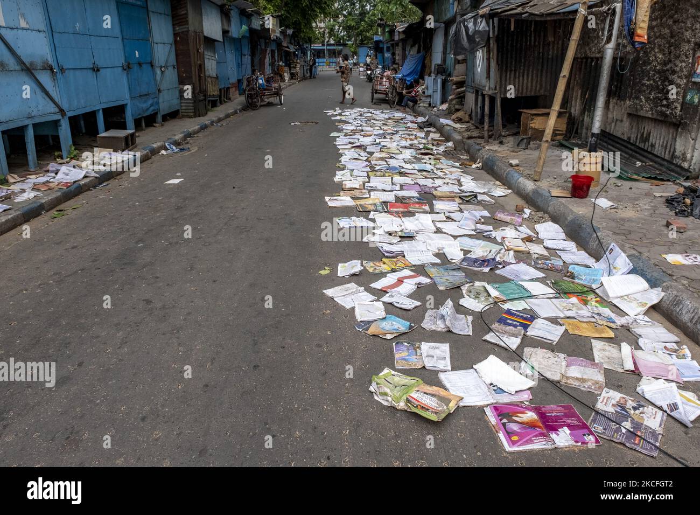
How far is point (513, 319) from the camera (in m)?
3.250
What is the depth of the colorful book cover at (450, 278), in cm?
389.2
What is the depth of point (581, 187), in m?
5.422
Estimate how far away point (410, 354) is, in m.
2.836
